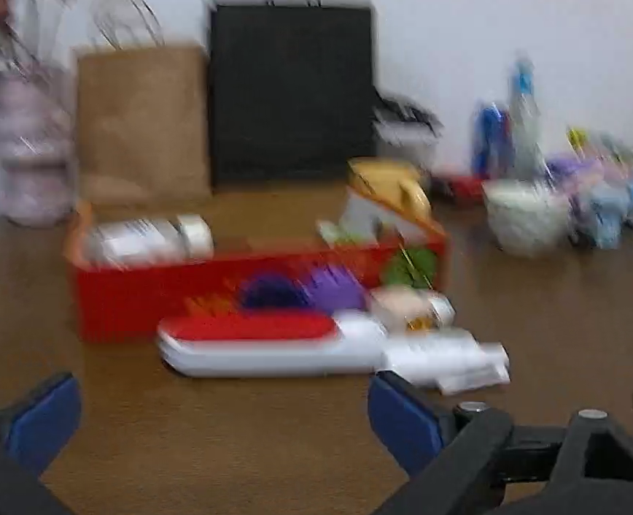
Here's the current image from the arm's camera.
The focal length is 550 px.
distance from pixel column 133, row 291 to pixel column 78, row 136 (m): 0.50
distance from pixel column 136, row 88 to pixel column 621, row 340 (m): 0.73
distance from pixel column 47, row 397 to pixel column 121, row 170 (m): 0.74
